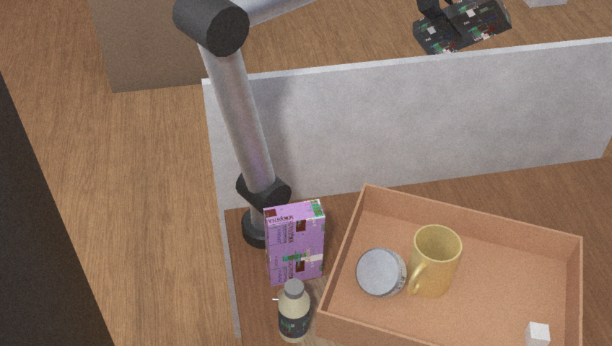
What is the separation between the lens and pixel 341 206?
3.932 ft

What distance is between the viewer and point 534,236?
108.6 centimetres

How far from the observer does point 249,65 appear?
2835 mm

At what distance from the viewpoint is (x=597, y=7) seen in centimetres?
328.5

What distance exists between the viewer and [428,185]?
1.244 m

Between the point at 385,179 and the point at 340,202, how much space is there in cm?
27.2

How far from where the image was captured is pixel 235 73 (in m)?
0.815

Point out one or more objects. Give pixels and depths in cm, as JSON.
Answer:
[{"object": "block", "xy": [537, 334], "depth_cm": 96.4}, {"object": "bottle", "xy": [294, 311], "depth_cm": 91.9}]

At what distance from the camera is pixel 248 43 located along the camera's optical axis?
2.971 m

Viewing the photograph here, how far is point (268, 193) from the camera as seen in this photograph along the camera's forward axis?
1019mm

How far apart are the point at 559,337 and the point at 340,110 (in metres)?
0.600

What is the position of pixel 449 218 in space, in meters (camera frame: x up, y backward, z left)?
(-0.085, -1.125, -0.272)

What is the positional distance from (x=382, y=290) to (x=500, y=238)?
0.892ft

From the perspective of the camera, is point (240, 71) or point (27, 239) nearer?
point (240, 71)

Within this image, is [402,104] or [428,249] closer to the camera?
[428,249]

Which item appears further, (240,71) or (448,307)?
(448,307)

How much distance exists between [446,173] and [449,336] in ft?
1.851

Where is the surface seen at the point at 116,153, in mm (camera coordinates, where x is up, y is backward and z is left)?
(77, -2390, 760)
